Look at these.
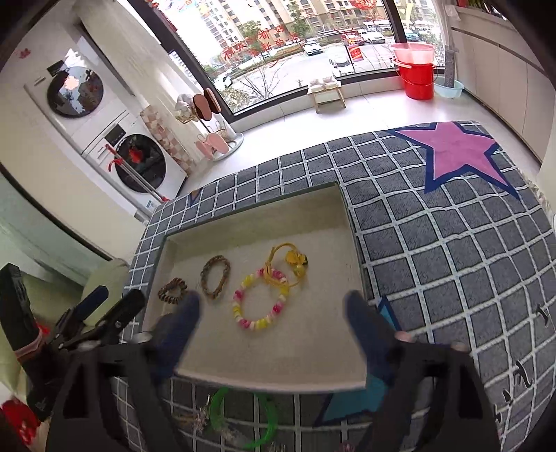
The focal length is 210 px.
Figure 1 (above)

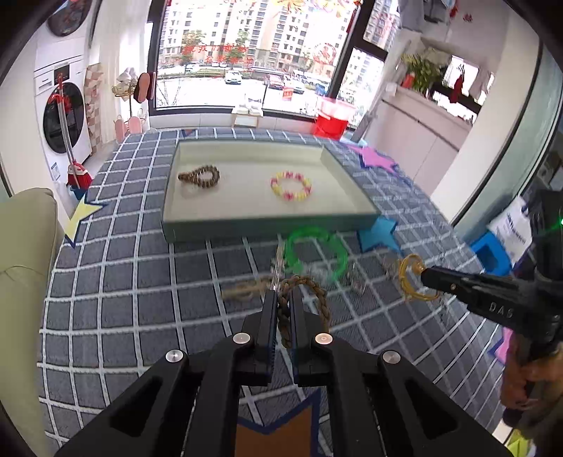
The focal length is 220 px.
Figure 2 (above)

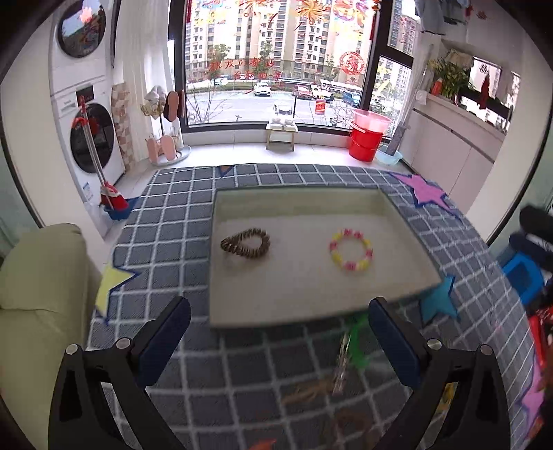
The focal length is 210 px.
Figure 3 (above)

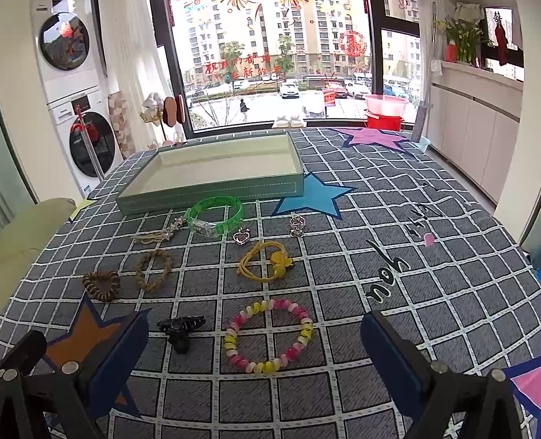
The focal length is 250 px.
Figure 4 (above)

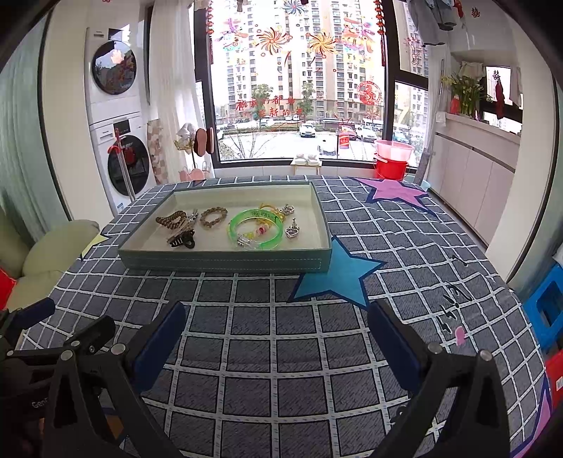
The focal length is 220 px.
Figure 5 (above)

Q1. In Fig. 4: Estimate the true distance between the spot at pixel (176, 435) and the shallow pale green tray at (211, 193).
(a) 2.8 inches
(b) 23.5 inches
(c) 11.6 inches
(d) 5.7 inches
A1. c

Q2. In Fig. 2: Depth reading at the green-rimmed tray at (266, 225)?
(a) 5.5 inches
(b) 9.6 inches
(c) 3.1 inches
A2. b

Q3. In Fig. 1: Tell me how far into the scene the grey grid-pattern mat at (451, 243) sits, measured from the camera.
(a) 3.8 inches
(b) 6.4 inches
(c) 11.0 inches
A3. b

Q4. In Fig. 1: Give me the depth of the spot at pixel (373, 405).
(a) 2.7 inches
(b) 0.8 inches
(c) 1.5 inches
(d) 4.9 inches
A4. d

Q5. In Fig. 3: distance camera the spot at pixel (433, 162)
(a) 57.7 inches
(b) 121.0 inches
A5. a

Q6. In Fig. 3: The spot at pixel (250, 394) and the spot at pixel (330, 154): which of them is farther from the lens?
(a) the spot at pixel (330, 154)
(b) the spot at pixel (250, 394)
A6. a

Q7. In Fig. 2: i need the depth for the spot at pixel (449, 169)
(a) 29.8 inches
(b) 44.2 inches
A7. b

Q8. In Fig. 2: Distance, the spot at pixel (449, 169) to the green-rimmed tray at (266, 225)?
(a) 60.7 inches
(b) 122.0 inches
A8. a

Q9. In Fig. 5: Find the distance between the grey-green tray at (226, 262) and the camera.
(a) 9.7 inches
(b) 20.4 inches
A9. a

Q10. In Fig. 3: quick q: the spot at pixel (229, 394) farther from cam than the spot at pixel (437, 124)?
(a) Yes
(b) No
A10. b

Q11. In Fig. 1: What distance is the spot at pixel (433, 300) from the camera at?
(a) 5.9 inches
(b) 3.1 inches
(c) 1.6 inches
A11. a

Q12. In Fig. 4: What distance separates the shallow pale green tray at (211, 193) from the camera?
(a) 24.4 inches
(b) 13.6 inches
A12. b

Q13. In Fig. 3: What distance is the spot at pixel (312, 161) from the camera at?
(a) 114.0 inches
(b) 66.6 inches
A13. b

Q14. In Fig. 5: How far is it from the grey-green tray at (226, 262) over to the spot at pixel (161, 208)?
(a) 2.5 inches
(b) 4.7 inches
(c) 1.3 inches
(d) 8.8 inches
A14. d

